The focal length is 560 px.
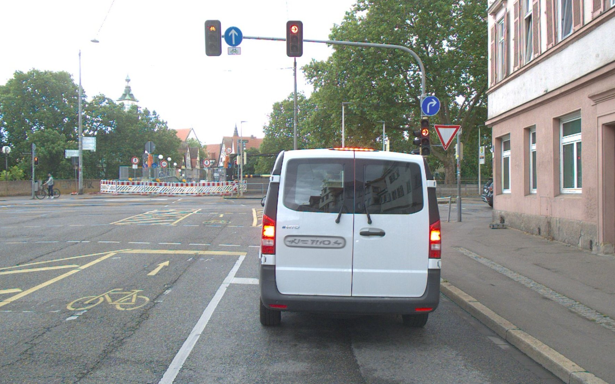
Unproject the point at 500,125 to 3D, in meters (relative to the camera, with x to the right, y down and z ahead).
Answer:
(6.36, -2.10, 18.40)

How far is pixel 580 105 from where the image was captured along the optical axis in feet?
40.7

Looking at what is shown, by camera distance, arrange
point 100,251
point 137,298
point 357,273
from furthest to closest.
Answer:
point 100,251
point 137,298
point 357,273

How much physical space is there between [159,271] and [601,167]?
8.90m

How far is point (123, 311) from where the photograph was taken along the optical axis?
6695 mm

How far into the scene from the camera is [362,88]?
4201 cm

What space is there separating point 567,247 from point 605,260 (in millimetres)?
1817

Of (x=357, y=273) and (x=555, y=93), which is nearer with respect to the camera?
(x=357, y=273)

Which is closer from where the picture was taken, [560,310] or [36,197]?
[560,310]

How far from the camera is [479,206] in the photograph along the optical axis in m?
28.7

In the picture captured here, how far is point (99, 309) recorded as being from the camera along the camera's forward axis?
6914 mm

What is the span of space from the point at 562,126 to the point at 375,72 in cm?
2844

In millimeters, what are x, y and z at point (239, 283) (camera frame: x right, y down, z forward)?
(-1027, 1330, 8586)

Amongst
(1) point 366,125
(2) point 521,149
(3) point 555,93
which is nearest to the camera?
(3) point 555,93

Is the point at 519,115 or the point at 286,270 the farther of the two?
the point at 519,115

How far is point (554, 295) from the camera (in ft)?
25.7

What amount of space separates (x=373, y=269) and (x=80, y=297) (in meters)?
4.27

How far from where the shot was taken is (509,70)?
1734 cm

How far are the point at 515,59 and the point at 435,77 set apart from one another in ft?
103

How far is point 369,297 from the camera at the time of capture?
5418 mm

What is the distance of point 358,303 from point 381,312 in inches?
10.1

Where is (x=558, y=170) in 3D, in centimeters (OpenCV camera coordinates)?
(626, -52, 1391)

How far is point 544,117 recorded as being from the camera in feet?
47.8
